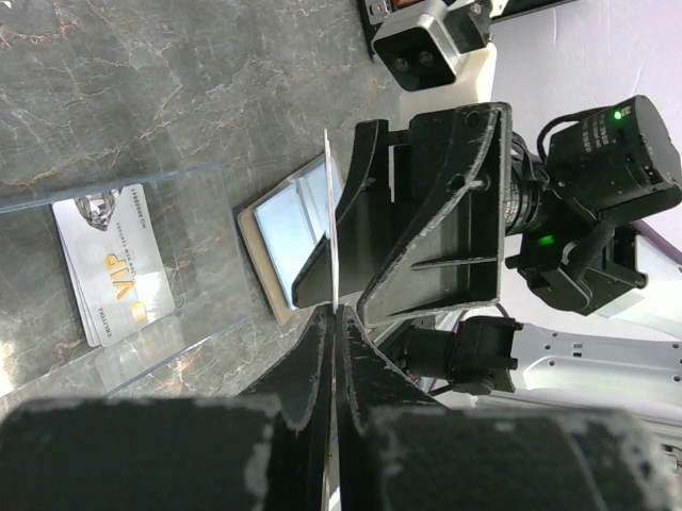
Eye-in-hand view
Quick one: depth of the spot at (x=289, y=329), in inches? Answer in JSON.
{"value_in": 16.4}
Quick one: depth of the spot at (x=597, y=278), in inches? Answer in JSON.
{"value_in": 12.9}
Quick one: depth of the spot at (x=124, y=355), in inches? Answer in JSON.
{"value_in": 11.0}
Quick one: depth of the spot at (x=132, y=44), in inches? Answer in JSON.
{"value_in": 11.1}
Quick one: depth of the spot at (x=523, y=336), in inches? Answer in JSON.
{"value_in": 20.4}
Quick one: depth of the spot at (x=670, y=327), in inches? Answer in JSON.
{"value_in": 13.9}
